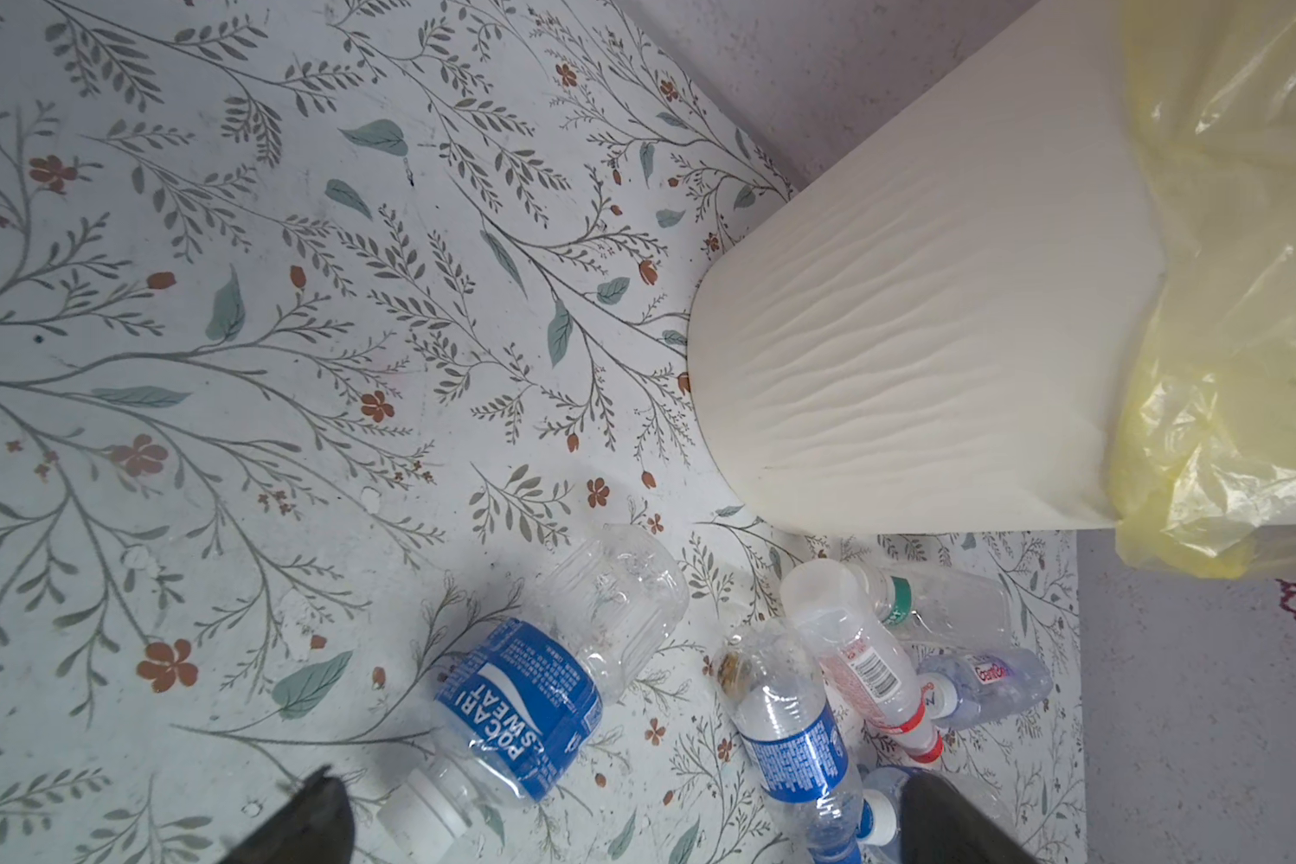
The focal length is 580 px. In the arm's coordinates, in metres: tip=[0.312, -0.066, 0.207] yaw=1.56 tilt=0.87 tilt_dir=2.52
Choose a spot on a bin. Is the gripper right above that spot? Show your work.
Bin: pixel (930, 323)
Where the gripper would land: (367, 686)
Gap right in the picture ≈ 0.187 m
Gap up in the picture ≈ 0.146 m
Picture right, in the arm's axes = (cos(yaw), sin(yaw)) = (cos(1.56), sin(1.56)) = (0.011, 1.000)
Picture up, in the arm's axes = (-sin(yaw), cos(yaw)) = (-1.000, 0.011)
Move = gap right · picture right + gap up · picture up = 0.187 · (0.011, 1.000) + 0.146 · (-1.000, 0.011) = (-0.144, 0.189) m
Goal = tip + move = (0.312, -0.066) + (-0.144, 0.189) = (0.168, 0.123) m
Length of the move = √((-0.144)² + 0.189²) = 0.238 m
Lined up (within 0.02 m)? 0.238 ≥ 0.02, so no
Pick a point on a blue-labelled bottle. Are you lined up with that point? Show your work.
Blue-labelled bottle: pixel (522, 706)
Where the gripper would land: (367, 686)
Gap right in the picture ≈ 0.047 m
Gap up in the picture ≈ -0.005 m
Picture right, in the arm's axes = (cos(yaw), sin(yaw)) = (cos(1.56), sin(1.56)) = (0.011, 1.000)
Picture up, in the arm's axes = (-sin(yaw), cos(yaw)) = (-1.000, 0.011)
Move = gap right · picture right + gap up · picture up = 0.047 · (0.011, 1.000) + (-0.005) · (-1.000, 0.011) = (0.006, 0.047) m
Goal = tip + move = (0.312, -0.066) + (0.006, 0.047) = (0.318, -0.019) m
Length of the move = √(0.006² + 0.047²) = 0.047 m
Lined up (within 0.02 m)? 0.047 ≥ 0.02, so no
